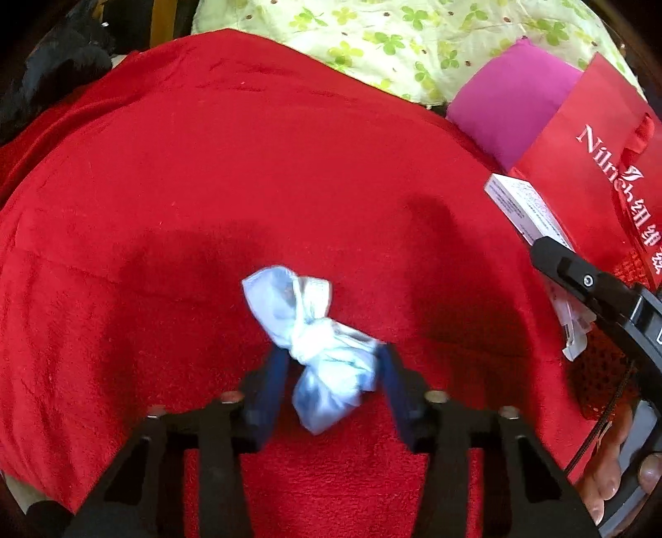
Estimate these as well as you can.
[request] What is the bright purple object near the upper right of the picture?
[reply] A cushion or pillow
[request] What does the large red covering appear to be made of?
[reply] It appears to be made of soft, fleecy fabric.
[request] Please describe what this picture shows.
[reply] A black two-fingered gripper holds a knotted, pale blue-white piece of material above a red cloth, with a red bag, a purple cushion and a floral fabric in the background and part of a hand at the lower right.
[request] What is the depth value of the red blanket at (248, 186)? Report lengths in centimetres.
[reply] 17.9 centimetres
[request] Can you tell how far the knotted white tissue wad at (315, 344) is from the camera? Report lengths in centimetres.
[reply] 10.8 centimetres
